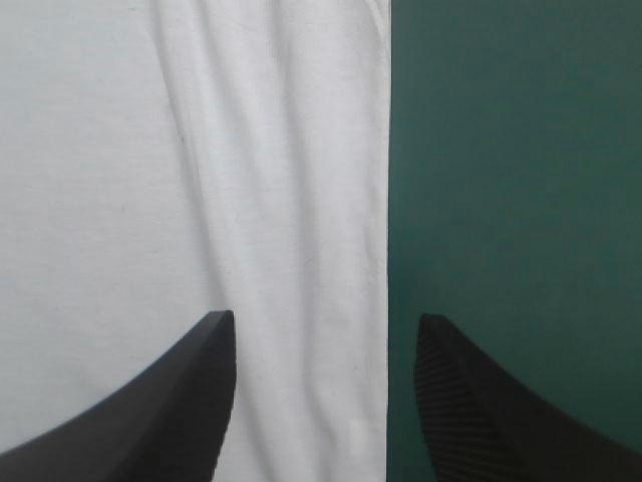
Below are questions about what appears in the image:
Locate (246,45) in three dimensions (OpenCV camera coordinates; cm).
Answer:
(-4.6, -10.7, 31.1)

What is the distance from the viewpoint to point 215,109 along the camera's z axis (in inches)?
12.16

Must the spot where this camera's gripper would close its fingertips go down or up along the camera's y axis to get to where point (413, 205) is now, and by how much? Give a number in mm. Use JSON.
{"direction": "up", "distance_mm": 40}

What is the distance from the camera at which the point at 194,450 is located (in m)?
0.090

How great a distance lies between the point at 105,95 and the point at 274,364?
0.202 metres

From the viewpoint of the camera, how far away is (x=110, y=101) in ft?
1.055

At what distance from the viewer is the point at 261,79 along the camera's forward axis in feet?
1.019

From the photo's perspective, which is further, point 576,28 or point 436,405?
point 576,28

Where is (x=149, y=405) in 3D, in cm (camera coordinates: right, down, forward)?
(-2.7, 2.9, 7.8)

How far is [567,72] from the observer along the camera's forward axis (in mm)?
301

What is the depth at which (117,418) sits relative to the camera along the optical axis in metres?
0.074

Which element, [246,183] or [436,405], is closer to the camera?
[436,405]

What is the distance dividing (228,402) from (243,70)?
0.239m

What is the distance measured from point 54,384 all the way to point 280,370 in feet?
0.473

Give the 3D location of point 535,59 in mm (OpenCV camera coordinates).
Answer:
(130, -96, 303)

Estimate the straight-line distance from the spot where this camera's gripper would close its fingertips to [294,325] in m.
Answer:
0.183

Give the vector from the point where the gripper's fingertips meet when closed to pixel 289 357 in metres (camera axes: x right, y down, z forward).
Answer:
(-0.020, 0.053, 0.178)

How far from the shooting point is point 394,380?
11.88 inches

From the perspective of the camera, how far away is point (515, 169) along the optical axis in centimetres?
30.0

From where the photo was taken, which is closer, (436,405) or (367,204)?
(436,405)

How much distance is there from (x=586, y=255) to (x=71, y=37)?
0.350 metres

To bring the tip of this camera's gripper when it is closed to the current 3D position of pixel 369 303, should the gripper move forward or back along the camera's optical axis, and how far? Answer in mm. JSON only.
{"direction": "forward", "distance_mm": 181}

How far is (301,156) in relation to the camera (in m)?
0.306

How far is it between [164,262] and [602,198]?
0.268m
